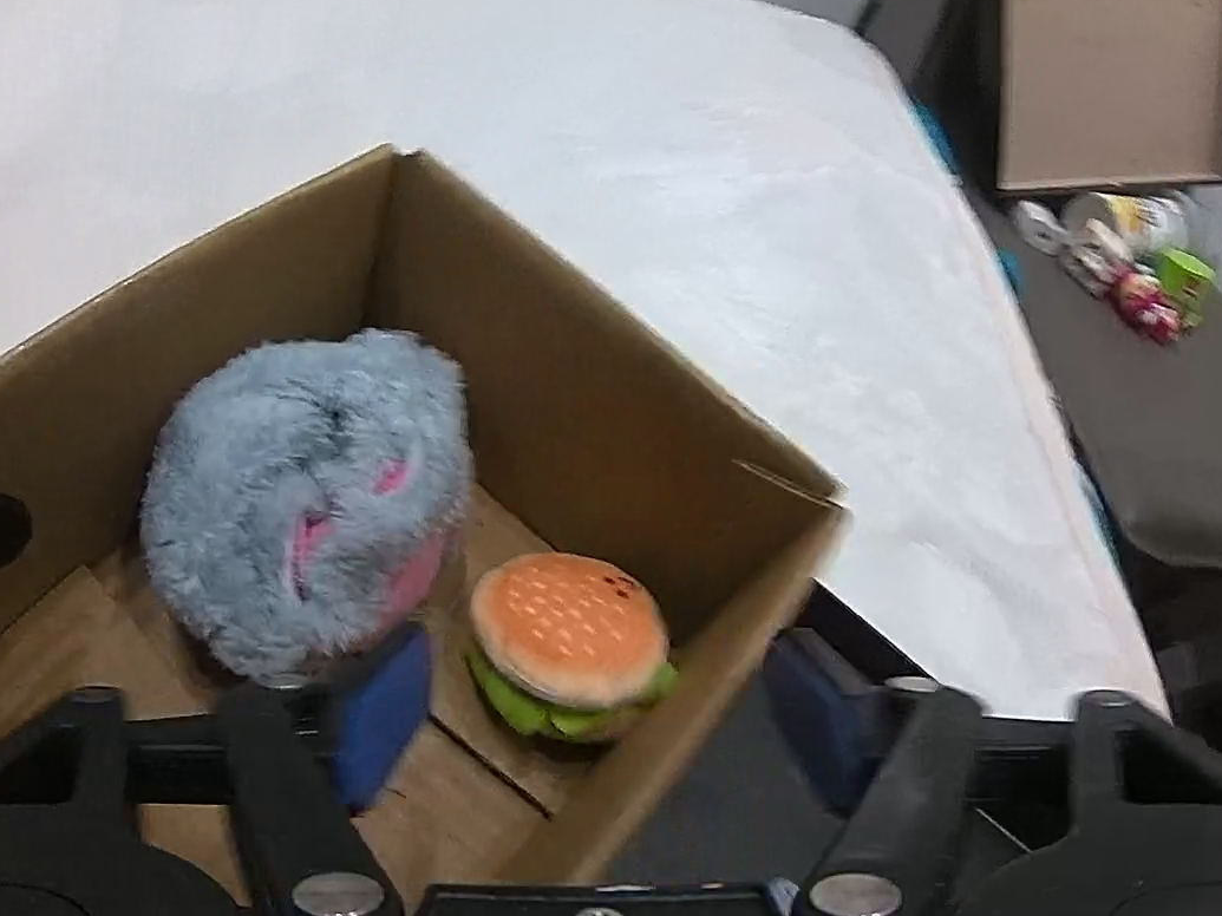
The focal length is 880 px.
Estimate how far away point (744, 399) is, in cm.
35.9
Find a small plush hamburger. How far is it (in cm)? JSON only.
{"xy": [573, 640], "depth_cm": 21.7}
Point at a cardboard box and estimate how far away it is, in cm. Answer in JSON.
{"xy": [606, 447], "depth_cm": 23.8}
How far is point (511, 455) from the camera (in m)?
0.260
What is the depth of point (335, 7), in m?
0.463
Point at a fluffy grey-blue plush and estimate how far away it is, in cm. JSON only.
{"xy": [296, 432], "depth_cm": 19.5}
